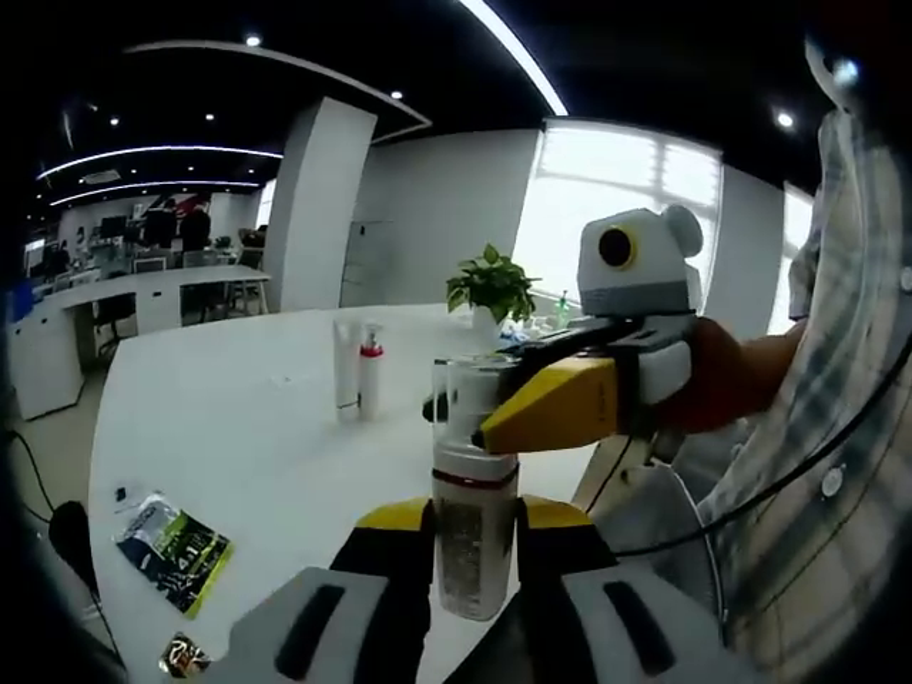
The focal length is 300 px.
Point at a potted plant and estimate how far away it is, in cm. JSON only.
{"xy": [492, 284], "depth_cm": 116.5}
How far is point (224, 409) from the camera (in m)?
0.41
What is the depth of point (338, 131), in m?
2.02
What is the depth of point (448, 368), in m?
0.10
